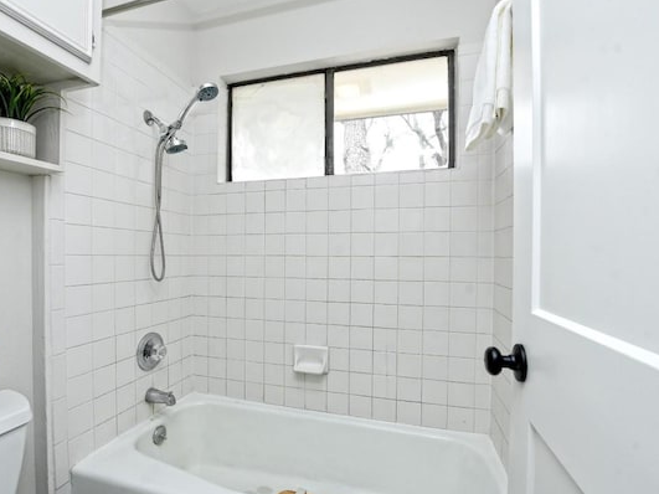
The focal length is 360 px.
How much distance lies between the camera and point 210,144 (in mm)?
2000

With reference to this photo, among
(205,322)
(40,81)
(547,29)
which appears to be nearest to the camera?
(547,29)

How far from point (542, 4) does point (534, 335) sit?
58 cm

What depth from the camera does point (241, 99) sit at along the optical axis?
2.13m

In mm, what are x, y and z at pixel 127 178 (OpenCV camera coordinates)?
(-902, -306, 1550)

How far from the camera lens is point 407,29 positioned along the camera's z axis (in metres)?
1.76

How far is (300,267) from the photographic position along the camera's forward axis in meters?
1.86

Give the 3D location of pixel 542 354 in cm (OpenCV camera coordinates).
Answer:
(35, 18, 62)

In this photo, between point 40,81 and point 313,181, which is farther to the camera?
point 313,181

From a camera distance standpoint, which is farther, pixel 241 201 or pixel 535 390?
pixel 241 201

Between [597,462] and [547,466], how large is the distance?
0.18 meters

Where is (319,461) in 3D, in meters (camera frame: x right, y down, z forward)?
(-0.05, 1.04, 1.74)

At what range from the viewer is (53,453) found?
1.21 m

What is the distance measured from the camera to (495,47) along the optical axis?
3.73 feet

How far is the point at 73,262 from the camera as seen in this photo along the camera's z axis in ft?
4.22

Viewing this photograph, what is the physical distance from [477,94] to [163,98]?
146 cm

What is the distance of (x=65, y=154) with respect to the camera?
4.10ft

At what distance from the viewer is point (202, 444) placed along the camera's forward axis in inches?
72.5

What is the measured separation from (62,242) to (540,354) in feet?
4.83

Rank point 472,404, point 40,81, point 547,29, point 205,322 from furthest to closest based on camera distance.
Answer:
1. point 205,322
2. point 472,404
3. point 40,81
4. point 547,29

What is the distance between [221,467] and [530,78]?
205 centimetres

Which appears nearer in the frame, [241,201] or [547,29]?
[547,29]

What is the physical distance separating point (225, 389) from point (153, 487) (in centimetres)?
77
